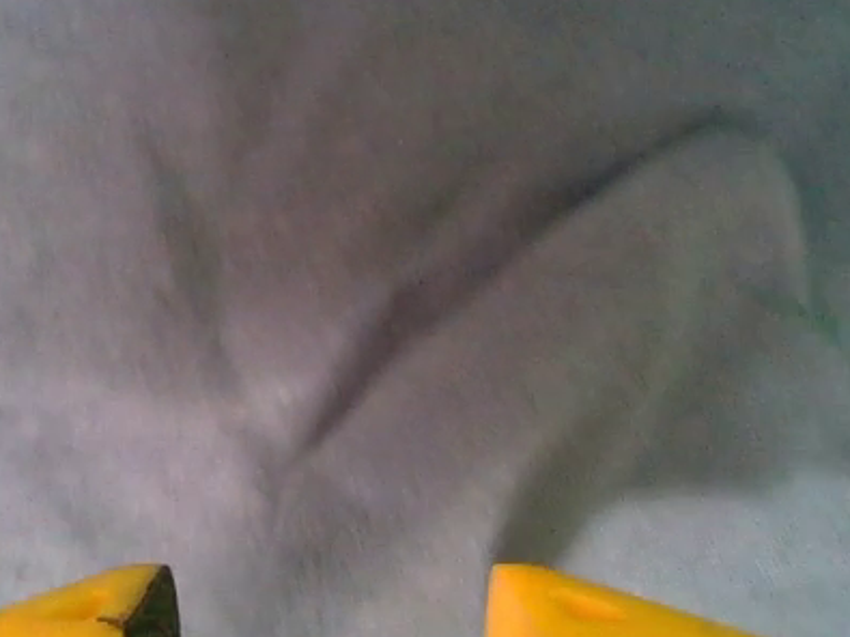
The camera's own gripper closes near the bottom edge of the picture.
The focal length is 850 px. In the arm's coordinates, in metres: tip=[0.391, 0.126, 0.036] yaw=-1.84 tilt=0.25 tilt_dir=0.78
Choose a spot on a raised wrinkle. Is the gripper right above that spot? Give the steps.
Raised wrinkle: at (498, 386)
Spot straight below the gripper: (364, 499)
Gap right in the image ~ 0.016 m
Gap up in the image ~ 0.018 m
Image right, in the arm's axes = (cos(yaw), sin(yaw)) = (cos(-1.84), sin(-1.84)) = (-0.266, -0.964)
Image up, in the arm's axes = (-sin(yaw), cos(yaw)) = (0.964, -0.266)
Move = gap right * image right + gap up * image up = 0.016 * (-0.266, -0.964) + 0.018 * (0.964, -0.266) = (0.013, -0.020) m
Goal = tip + move = (0.391, 0.126) + (0.013, -0.020) = (0.404, 0.106) m
Distance to move = sqrt(0.013**2 + (-0.020)**2) = 0.024 m
Lined up (within 0.02 m)? 0.024 >= 0.02, so no
